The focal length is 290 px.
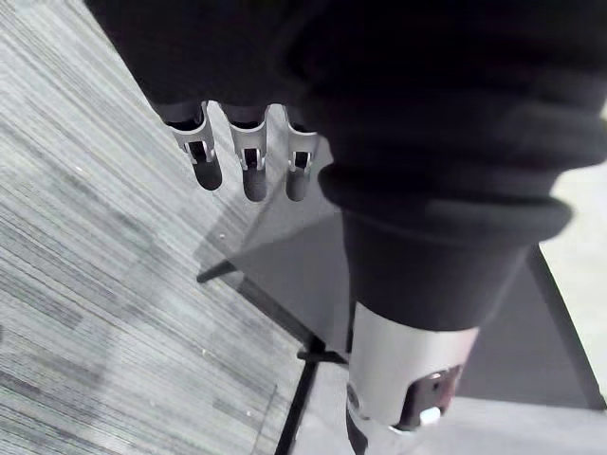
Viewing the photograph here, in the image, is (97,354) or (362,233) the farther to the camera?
(97,354)

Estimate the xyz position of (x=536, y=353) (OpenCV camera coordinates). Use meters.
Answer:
(0.310, 0.160, 0.394)

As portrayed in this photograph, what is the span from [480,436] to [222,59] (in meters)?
0.71

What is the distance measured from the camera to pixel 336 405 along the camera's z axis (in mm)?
789

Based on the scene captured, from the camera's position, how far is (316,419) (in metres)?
0.80

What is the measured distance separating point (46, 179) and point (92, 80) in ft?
0.86

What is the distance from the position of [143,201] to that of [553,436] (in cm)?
90.4

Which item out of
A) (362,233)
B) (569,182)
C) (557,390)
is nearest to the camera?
(362,233)

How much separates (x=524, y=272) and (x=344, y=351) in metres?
0.48

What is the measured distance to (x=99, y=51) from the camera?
66.3cm

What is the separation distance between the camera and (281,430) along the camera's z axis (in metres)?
0.76

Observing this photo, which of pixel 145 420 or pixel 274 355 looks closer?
pixel 145 420

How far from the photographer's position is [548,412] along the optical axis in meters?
0.49

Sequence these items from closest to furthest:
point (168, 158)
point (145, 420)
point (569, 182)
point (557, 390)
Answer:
point (569, 182) → point (557, 390) → point (145, 420) → point (168, 158)

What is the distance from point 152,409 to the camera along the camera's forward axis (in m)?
0.57

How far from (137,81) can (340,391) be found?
88.3 centimetres

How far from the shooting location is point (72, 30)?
633 mm

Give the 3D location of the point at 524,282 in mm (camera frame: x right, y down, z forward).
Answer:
(231, 50, 311)

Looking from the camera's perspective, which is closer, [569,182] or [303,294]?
[569,182]

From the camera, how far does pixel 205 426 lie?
0.63 meters

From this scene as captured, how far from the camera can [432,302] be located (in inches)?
2.30

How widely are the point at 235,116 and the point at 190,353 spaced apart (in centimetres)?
66.7

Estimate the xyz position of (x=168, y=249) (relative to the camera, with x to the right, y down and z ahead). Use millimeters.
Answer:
(-335, 30, 669)
